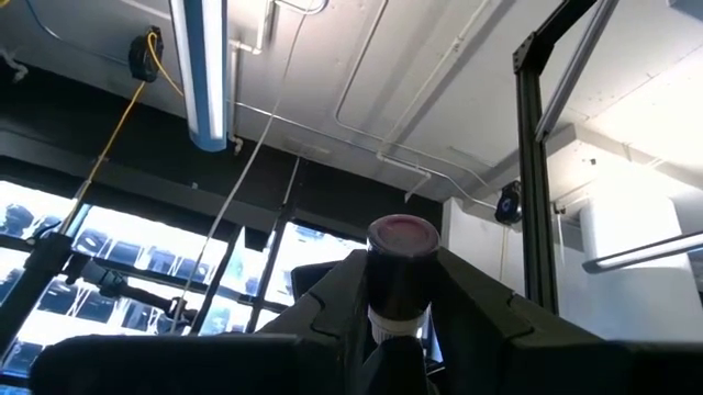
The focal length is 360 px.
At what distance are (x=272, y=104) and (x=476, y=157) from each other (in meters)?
1.425

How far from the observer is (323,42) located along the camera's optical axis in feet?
6.066

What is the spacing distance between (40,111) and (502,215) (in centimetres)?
305.1

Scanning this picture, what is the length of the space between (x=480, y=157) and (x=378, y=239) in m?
2.508

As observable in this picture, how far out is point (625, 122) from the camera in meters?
1.838

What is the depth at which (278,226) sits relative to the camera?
2.770 m

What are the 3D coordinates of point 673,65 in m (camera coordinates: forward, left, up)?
(1.526, -1.385, 0.590)

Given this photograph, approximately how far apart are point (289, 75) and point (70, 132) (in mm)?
1455

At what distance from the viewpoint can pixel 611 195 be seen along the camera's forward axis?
2.316 metres

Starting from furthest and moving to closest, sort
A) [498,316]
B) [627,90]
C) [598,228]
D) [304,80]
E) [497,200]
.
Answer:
[497,200] > [598,228] > [304,80] > [627,90] > [498,316]

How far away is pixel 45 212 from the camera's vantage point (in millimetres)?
2203

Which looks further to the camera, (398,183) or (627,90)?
(398,183)

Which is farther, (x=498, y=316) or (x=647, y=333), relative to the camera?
(x=647, y=333)

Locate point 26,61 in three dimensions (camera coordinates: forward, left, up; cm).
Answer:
(223.9, 208.3, 88.5)

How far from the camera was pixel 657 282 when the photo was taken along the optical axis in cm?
239.8

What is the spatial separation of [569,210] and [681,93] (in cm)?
110.5

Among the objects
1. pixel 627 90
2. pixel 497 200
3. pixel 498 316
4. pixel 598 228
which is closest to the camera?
pixel 498 316

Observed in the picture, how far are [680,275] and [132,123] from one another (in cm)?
387.1

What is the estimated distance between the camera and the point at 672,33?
4.650 feet

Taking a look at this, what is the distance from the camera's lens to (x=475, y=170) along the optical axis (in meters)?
2.586

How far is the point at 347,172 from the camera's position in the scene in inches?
118.24

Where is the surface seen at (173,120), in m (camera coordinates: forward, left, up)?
(2.530, 1.301, 0.580)

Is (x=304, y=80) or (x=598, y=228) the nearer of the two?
(x=304, y=80)
